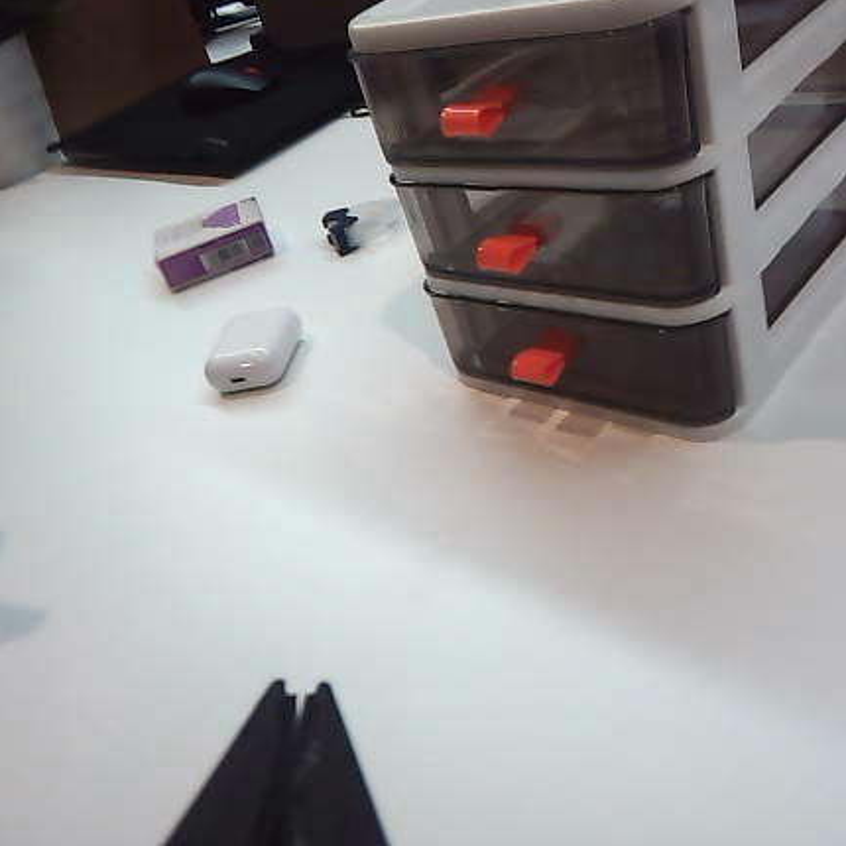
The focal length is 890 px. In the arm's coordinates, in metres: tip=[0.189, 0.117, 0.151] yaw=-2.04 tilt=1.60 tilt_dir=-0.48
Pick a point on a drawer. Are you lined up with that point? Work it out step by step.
Drawer: at (632, 246)
Spot straight below the gripper: below the picture
Error right in the picture ≈ 0.074 m
Error up in the picture ≈ 0.212 m
Picture right, in the arm's axes = (cos(yaw), sin(yaw)) = (cos(-2.04), sin(-2.04)) = (-0.452, -0.892)
Picture up, in the arm's axes = (-sin(yaw), cos(yaw)) = (0.892, -0.452)
Move = error right × picture right + error up × picture up = 0.074 × (-0.452, -0.892) + 0.212 × (0.892, -0.452) = (0.156, -0.162) m
Goal = tip + move = (0.189, 0.117) + (0.156, -0.162) = (0.345, -0.045) m
Length of the move = √(0.156² + (-0.162)²) = 0.225 m
Lined up (within 0.02 m)? 0.225 ≥ 0.02, so no
